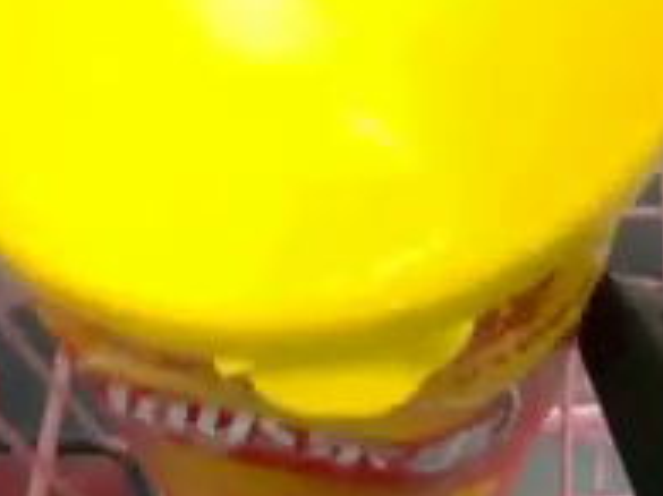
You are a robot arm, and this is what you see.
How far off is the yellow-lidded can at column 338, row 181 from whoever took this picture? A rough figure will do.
Close to 9 centimeters.
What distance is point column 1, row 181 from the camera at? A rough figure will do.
Roughly 9 centimeters.
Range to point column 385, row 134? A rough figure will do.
About 10 centimeters from the camera.
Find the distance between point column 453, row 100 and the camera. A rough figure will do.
I'd estimate 10 centimeters.
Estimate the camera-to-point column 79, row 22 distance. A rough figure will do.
That's 10 centimeters.
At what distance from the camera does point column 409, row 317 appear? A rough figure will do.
About 9 centimeters.
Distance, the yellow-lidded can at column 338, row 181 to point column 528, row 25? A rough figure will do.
About 2 centimeters apart.
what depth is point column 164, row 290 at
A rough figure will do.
Depth: 9 centimeters.
